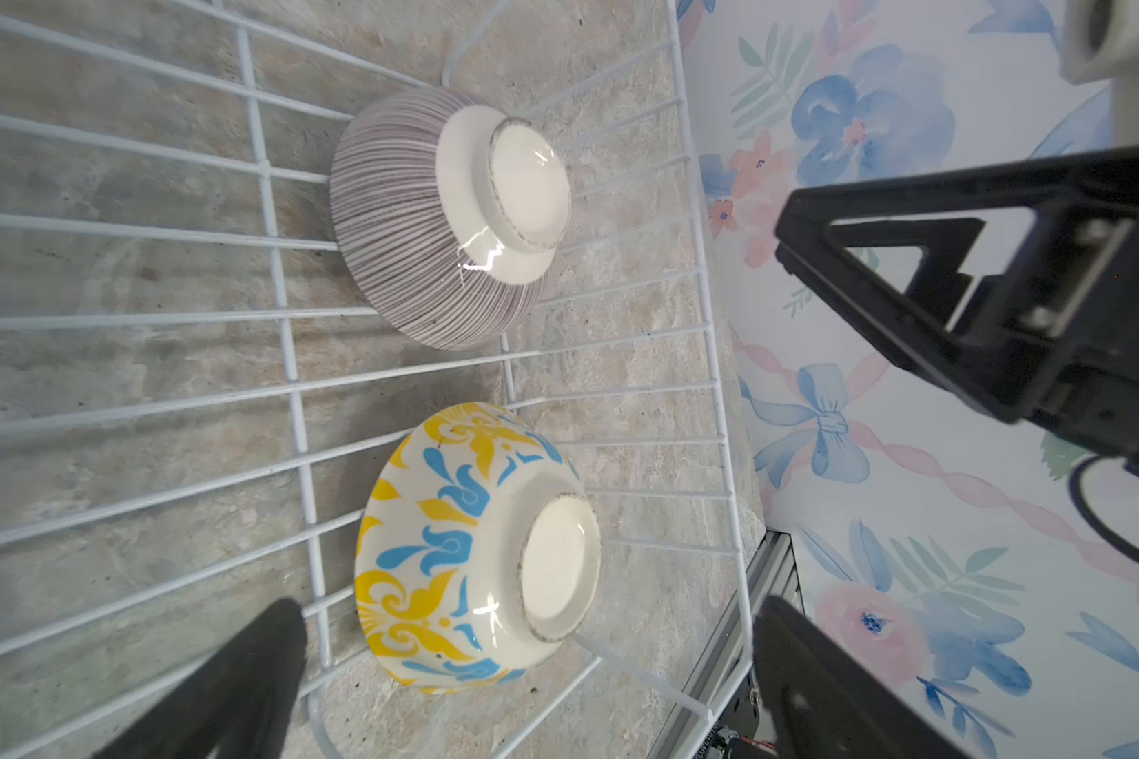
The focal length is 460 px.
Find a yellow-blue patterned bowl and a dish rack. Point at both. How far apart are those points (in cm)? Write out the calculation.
Yellow-blue patterned bowl: at (479, 536), depth ≈ 16.9 cm
Dish rack: at (107, 456), depth ≈ 15.0 cm
Difference across the image ≈ 12.3 cm
Depth difference = 16.9 - 15.0 = 1.9 cm
Straight-line distance = √(difference across the image² + depth difference²) = √(12.3² + 1.9²) = 12.4 cm
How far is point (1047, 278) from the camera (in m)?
0.13
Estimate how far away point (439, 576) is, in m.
0.17
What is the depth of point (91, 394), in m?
0.15
